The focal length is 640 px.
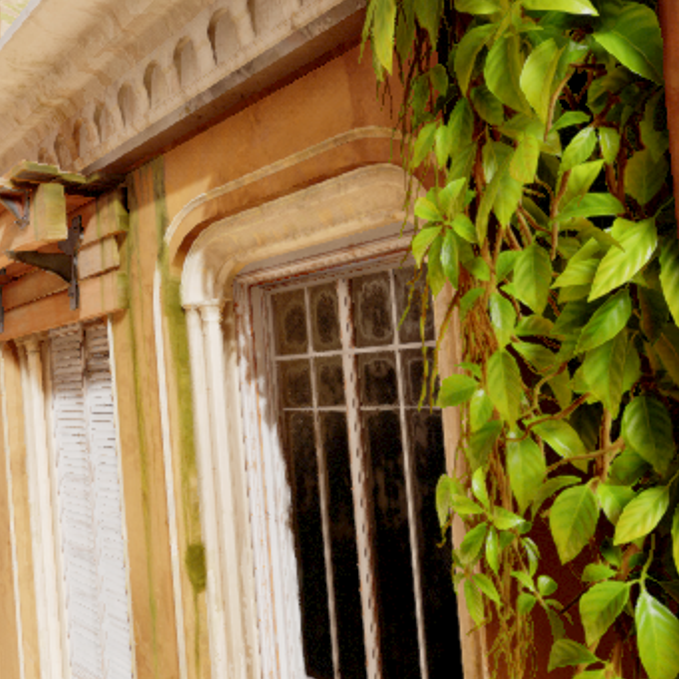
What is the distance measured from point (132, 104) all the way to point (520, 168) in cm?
230

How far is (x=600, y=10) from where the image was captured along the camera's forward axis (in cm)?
127

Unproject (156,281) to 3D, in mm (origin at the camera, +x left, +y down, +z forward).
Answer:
(941, -293, 3137)

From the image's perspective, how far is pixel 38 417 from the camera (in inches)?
178

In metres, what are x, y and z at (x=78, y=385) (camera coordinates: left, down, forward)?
(1.89, 0.33, 4.33)

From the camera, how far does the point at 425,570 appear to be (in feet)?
8.88

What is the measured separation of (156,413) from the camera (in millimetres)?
3192

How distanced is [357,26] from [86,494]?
354 centimetres

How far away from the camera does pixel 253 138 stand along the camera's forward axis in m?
2.66

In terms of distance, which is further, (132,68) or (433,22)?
(132,68)

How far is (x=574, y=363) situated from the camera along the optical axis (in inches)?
56.4

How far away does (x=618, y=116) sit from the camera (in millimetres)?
1279

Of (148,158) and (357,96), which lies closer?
(357,96)

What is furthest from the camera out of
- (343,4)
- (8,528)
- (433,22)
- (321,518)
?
(8,528)

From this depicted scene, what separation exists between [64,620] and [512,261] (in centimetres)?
457

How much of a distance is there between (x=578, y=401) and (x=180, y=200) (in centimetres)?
224

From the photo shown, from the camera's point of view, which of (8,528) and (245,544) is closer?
(245,544)

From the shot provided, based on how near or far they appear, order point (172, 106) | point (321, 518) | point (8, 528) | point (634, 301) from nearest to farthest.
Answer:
1. point (634, 301)
2. point (172, 106)
3. point (321, 518)
4. point (8, 528)

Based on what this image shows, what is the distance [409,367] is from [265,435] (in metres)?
0.88

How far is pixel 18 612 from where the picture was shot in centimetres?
449

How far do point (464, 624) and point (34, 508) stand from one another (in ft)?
11.8

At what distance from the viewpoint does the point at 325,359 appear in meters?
3.03

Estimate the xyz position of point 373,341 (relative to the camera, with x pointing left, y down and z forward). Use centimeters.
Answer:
(-13, 1, 285)
